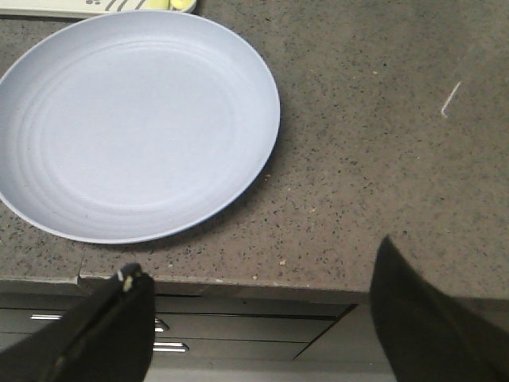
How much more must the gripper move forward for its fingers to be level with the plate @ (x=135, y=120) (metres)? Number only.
0.233

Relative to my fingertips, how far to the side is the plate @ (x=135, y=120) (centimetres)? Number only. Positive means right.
-10.4

